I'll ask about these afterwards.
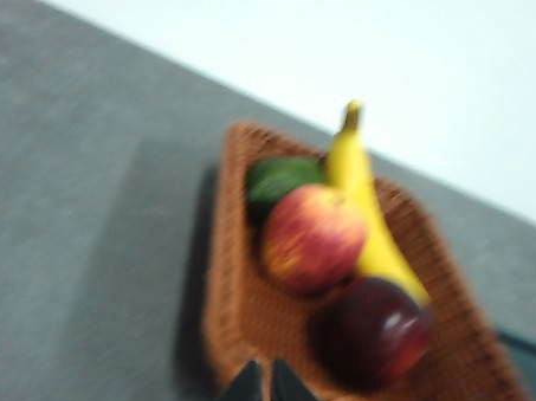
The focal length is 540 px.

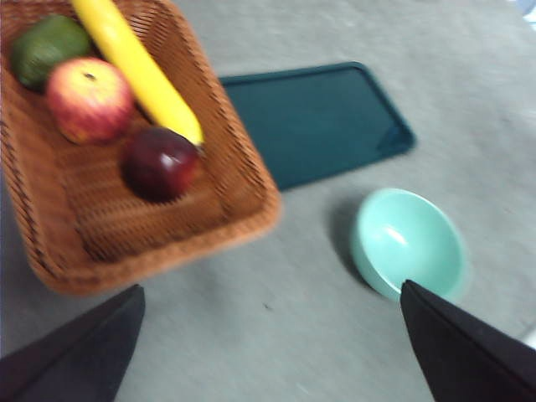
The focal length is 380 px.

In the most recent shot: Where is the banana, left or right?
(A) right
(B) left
(B)
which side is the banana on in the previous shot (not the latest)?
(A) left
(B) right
(B)
